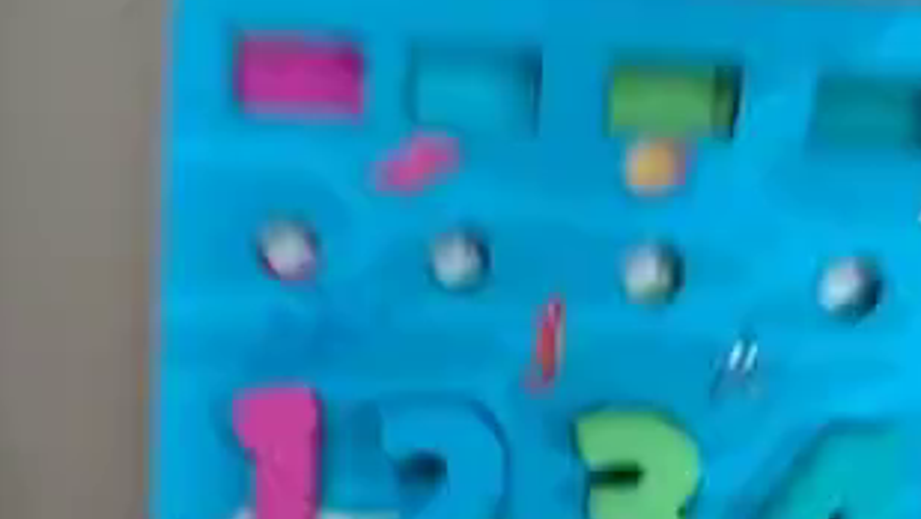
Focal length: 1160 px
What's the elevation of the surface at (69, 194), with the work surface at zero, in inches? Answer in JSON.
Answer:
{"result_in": 0.0}
